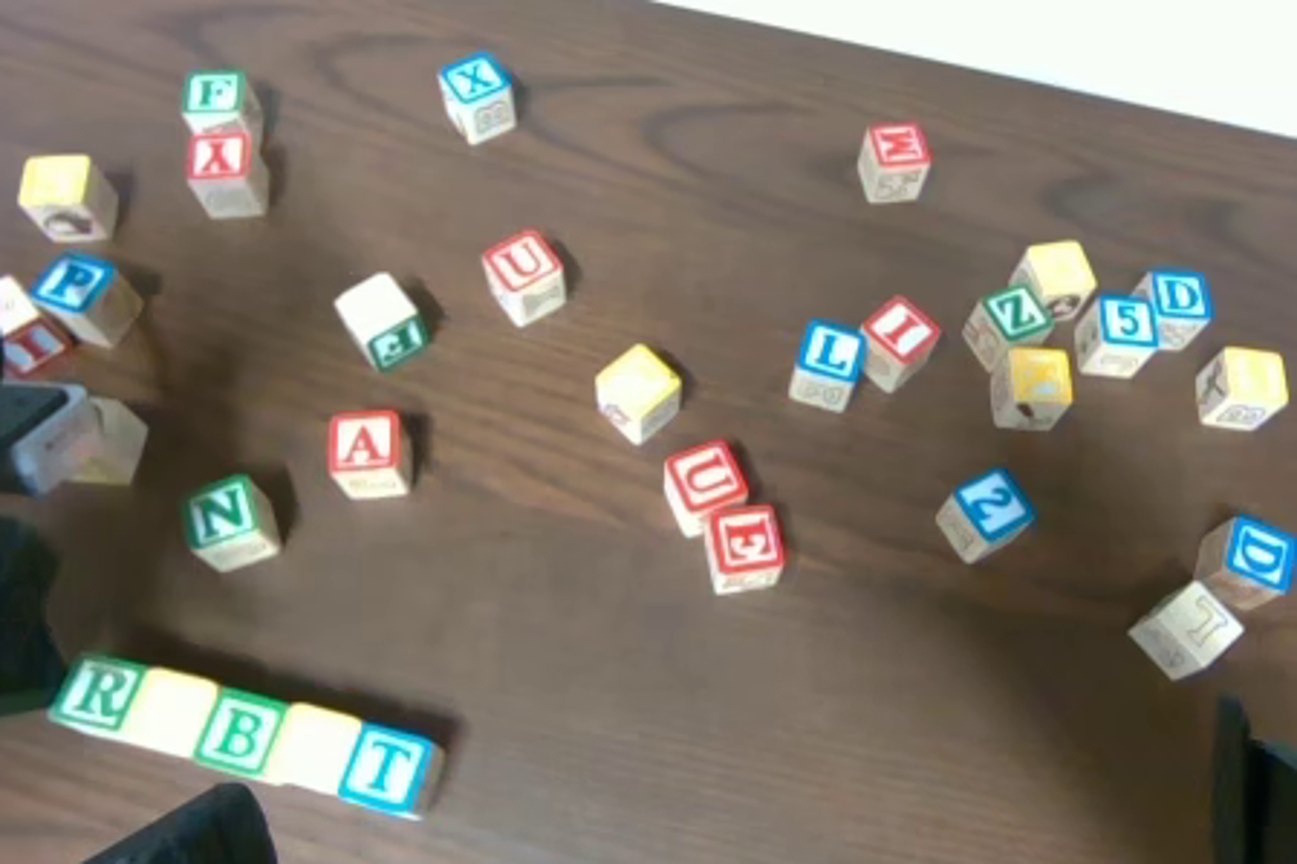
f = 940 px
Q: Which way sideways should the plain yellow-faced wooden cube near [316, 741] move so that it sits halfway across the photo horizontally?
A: right
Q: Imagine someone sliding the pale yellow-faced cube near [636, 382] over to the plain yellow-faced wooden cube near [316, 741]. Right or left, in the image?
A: left
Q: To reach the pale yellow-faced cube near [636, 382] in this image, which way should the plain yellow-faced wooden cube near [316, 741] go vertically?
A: up
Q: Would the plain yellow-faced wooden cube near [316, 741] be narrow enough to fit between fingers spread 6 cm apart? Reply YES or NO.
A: YES
